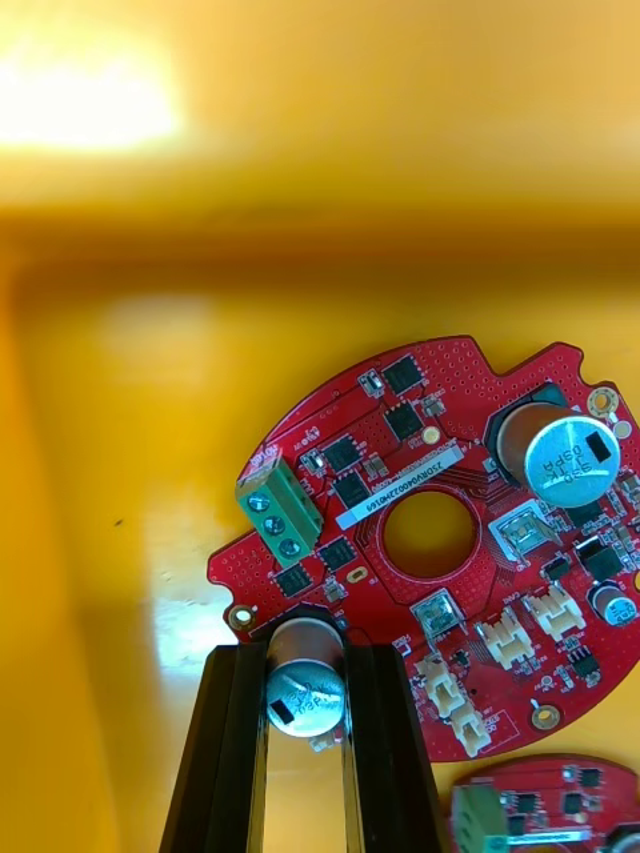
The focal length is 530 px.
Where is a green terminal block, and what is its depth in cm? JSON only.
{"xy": [279, 496], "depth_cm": 10.4}
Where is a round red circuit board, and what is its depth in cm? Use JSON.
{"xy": [386, 445], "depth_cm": 11.0}
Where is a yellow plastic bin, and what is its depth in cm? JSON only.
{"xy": [147, 439], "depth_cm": 10.9}
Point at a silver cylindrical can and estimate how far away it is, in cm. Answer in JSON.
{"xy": [307, 695], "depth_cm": 9.6}
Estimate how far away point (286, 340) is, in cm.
10.5
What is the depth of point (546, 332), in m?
0.108
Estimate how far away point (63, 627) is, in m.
0.117
